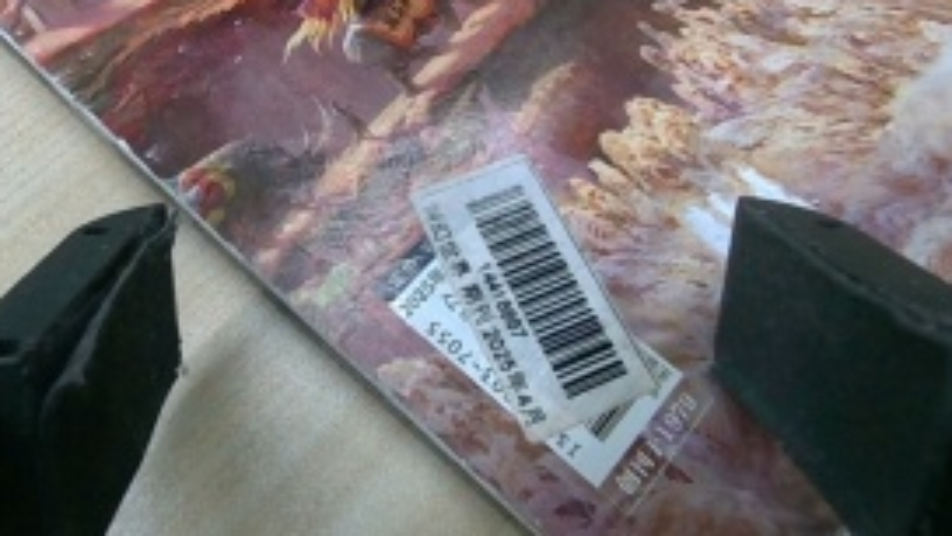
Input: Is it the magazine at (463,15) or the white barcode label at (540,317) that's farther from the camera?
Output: The magazine
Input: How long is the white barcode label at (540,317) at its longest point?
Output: 0.039 meters
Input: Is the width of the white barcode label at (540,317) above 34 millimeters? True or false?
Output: False
